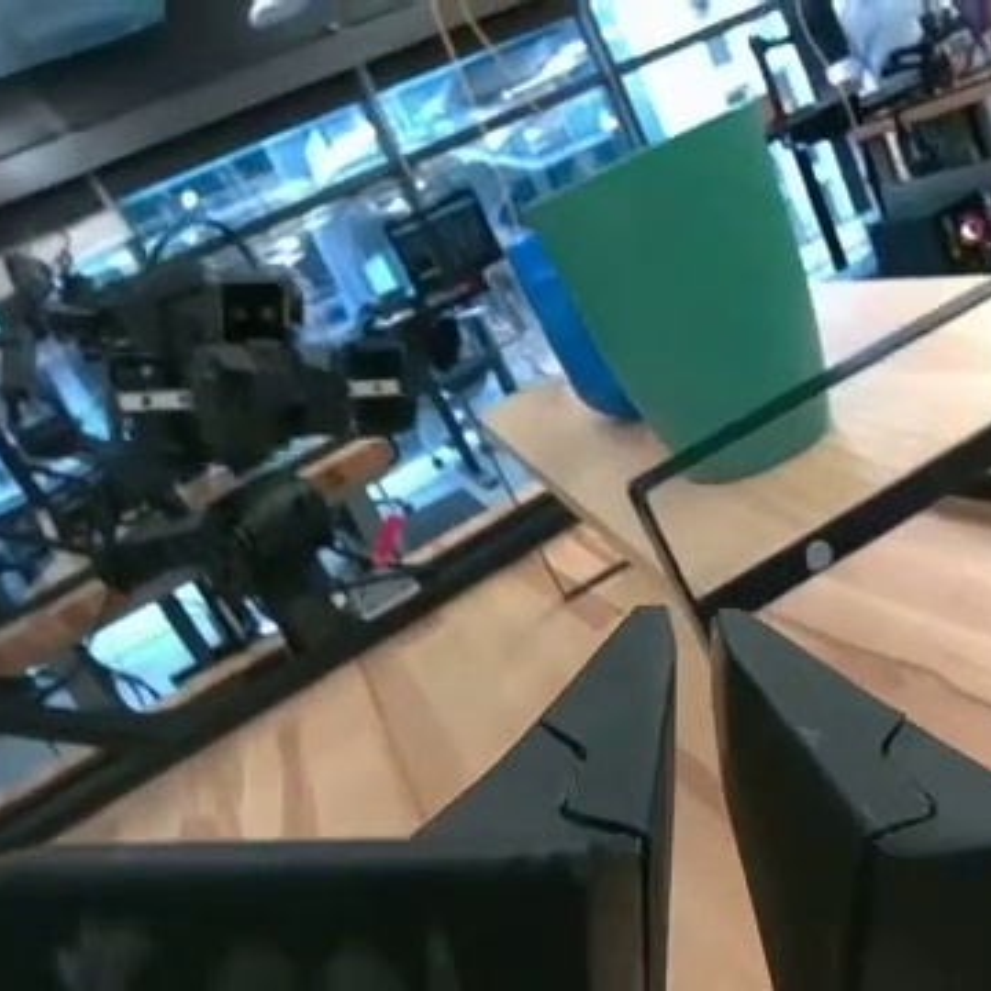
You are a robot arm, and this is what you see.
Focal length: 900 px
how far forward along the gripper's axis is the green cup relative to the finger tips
roughly 16.2 cm
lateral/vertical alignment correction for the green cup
0.0 cm to the left and 3.5 cm up
